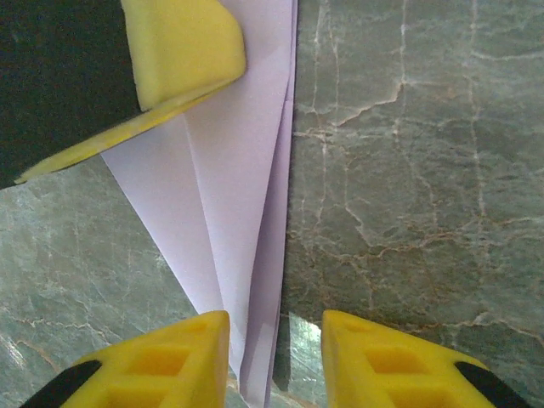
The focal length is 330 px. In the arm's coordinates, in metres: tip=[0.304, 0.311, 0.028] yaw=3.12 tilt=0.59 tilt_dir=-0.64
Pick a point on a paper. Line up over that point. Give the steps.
Paper: pixel (202, 178)
Where the gripper would land: (292, 312)
Offset right in the picture ~ -0.032 m
Offset up in the picture ~ 0.040 m
Picture right, in the arm's axes = (cos(yaw), sin(yaw)) = (cos(3.12), sin(3.12)) = (-1.000, 0.022)
Picture up, in the arm's axes = (-sin(yaw), cos(yaw)) = (-0.022, -1.000)
Move = offset right * picture right + offset up * picture up = -0.032 * (-1.000, 0.022) + 0.040 * (-0.022, -1.000) = (0.031, -0.041) m
Target = tip + move = (0.304, 0.311) + (0.031, -0.041) = (0.335, 0.270) m
Length of the move = sqrt(0.031**2 + (-0.041)**2) = 0.051 m
Lined up before the move (within 0.02 m)? 0.051 >= 0.02, so no
